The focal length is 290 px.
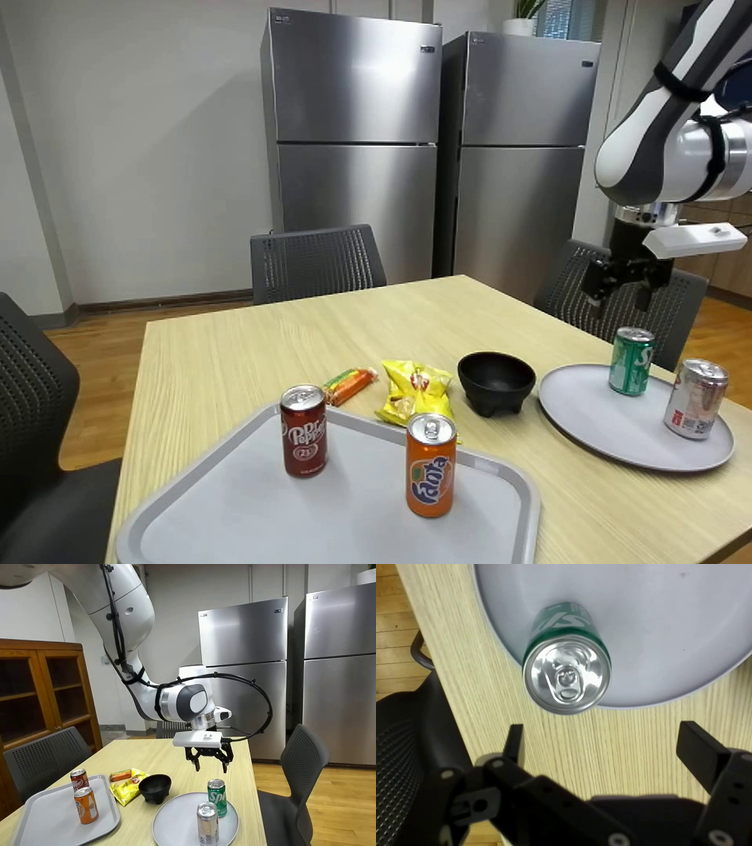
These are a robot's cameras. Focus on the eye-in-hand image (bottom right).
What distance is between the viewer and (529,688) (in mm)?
177

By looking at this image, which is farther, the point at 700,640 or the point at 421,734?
the point at 421,734

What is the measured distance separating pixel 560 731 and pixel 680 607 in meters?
0.168

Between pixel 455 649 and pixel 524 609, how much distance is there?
0.081m

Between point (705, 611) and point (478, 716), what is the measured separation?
24.4 centimetres

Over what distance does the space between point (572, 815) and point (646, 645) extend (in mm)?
225

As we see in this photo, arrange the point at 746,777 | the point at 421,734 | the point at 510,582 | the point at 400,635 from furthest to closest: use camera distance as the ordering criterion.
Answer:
1. the point at 400,635
2. the point at 421,734
3. the point at 510,582
4. the point at 746,777

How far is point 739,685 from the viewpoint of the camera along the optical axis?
0.976ft

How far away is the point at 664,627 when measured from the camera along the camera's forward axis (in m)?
0.265

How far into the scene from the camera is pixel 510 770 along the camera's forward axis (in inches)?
4.26

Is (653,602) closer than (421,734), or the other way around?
(653,602)

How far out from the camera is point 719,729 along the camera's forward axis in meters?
0.321

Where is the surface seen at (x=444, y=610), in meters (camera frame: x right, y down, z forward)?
(-0.111, -0.088, 0.258)

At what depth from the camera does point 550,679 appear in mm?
175

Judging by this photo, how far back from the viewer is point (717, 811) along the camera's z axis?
0.080 m

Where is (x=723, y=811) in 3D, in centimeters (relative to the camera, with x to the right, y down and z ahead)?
(4.3, 2.9, 8.0)

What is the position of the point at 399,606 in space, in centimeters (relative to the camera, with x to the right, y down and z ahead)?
(-56.2, -33.6, 94.4)

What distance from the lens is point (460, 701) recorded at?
30.1cm

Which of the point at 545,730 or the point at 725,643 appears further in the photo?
the point at 545,730

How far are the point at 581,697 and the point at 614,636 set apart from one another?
0.109 m

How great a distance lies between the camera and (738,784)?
9.4cm

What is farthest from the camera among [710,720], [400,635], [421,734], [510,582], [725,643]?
[400,635]

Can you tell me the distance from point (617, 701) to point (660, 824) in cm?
21.4
